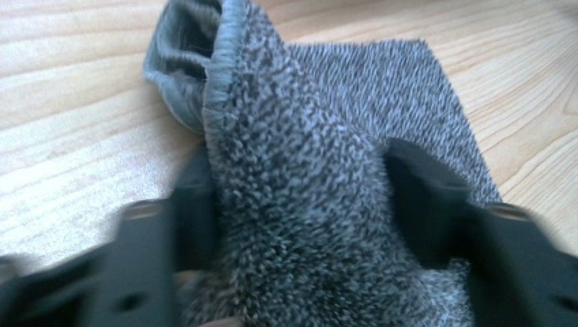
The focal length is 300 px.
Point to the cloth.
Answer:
321,198
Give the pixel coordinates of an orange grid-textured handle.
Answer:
The camera can't see the orange grid-textured handle from here.
